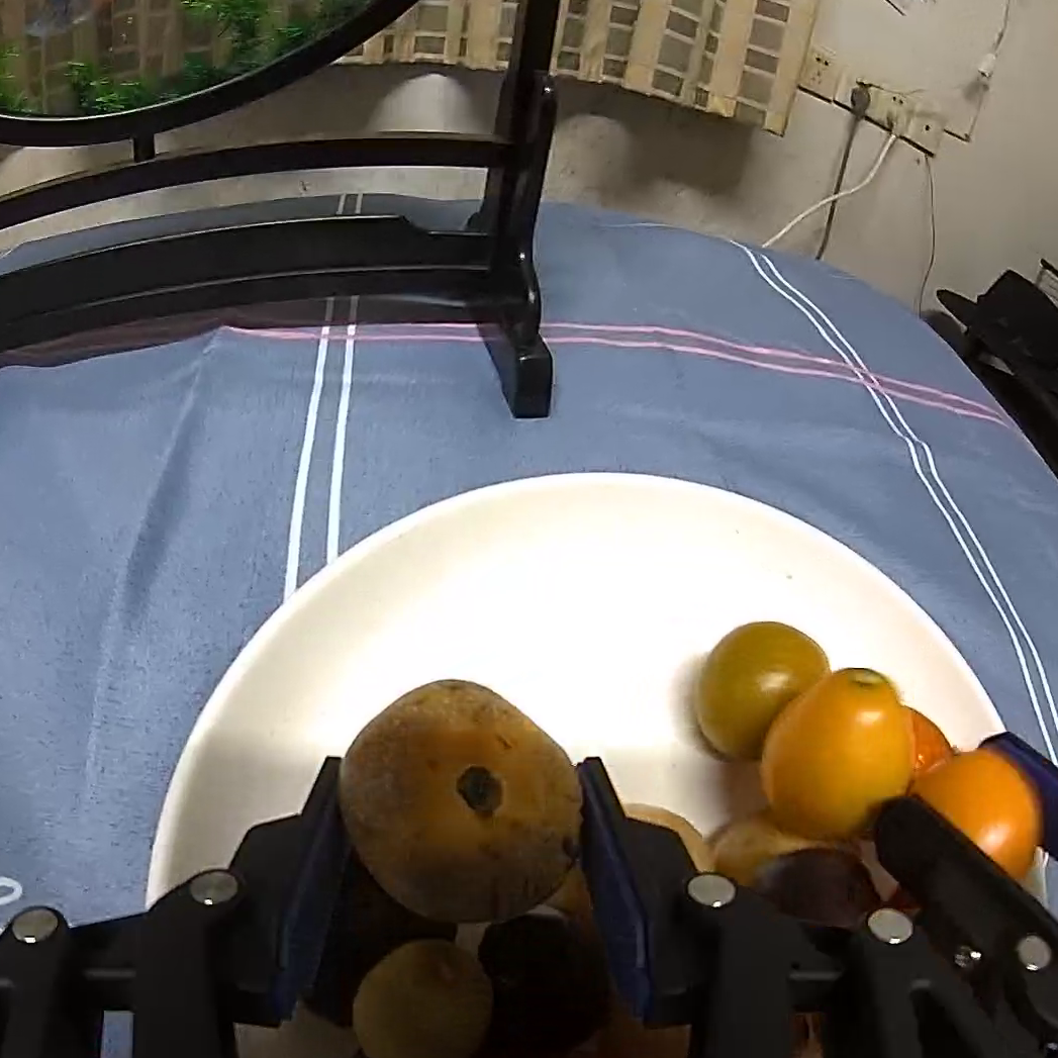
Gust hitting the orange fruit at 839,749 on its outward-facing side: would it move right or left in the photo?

Left

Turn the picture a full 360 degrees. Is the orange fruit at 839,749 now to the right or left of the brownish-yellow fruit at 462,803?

Right

